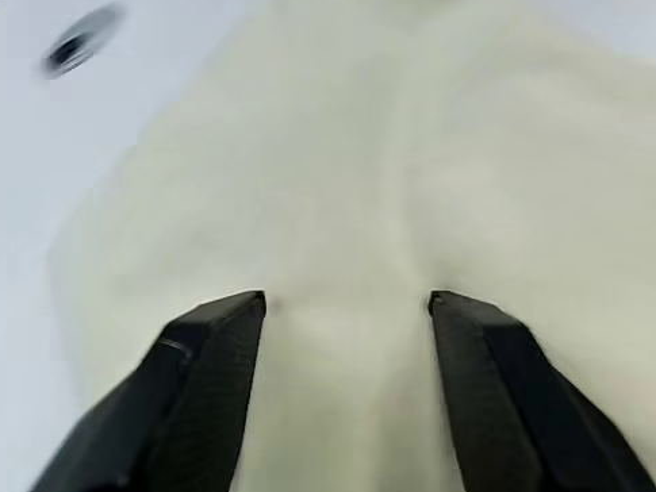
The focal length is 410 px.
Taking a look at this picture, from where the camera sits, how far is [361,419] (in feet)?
0.289

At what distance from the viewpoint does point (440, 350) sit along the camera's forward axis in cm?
8.8

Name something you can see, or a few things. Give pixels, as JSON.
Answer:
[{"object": "cloth", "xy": [488, 146]}]

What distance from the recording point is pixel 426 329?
93 mm

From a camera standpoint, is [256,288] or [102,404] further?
[256,288]

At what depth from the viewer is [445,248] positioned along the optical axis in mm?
99

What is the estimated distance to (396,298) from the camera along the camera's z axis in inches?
3.83

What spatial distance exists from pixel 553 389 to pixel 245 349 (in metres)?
0.056

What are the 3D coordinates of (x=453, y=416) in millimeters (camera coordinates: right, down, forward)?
(25, 34, 78)

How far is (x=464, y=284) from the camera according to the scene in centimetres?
9.4

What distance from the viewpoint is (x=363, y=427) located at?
0.087m

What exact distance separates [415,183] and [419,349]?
46 mm

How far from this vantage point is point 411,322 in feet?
0.305

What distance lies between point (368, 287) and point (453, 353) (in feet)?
0.096

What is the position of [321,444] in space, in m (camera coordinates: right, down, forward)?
(-0.001, 0.043, 0.087)

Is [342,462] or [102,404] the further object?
[342,462]

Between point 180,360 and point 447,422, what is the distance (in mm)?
55

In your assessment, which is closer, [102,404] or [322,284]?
[102,404]
